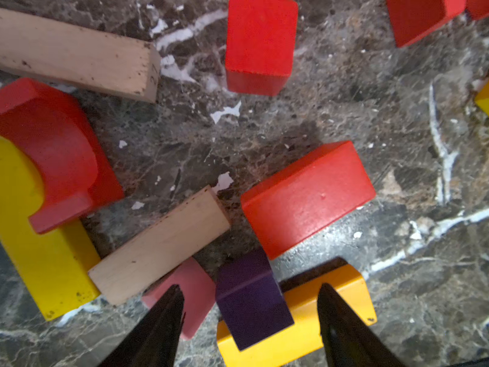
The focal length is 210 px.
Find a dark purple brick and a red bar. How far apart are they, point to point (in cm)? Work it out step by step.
Dark purple brick: pixel (250, 301), depth ≈ 9.7 cm
Red bar: pixel (305, 196), depth ≈ 9.6 cm
Gap across the image ≈ 5.3 cm
Depth gap = 9.7 − 9.6 = 0.1 cm
Straight-line distance = √(gap across the image² + depth gap²) = √(5.3² + 0.1²) = 5.3 cm
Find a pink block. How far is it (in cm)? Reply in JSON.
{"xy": [193, 291], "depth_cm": 11.5}
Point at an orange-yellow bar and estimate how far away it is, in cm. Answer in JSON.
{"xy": [309, 317], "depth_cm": 11.6}
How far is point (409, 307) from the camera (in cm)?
13.9
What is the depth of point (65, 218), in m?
0.090
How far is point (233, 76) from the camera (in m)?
0.096
